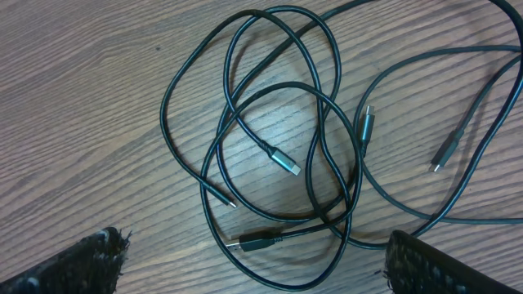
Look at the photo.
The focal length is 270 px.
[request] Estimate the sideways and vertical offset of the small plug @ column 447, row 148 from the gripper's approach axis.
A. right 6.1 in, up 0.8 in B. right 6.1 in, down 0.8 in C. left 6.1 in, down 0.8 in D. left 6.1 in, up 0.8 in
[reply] B
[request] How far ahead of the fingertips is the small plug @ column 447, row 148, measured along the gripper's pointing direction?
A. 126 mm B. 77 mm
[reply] A
